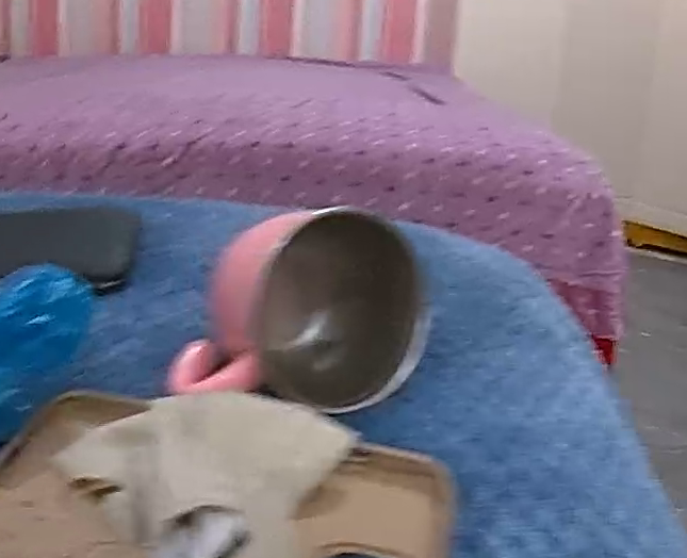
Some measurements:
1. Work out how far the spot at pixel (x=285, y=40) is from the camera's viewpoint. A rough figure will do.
Roughly 276 centimeters from the viewpoint.
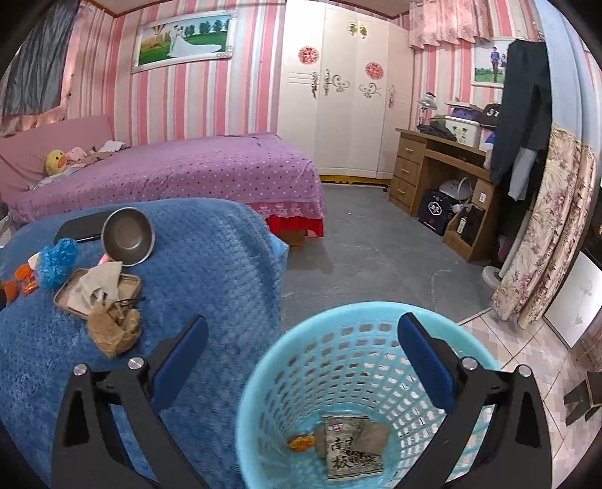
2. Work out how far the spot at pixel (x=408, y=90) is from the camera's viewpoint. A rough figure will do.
Roughly 208 centimeters from the viewpoint.
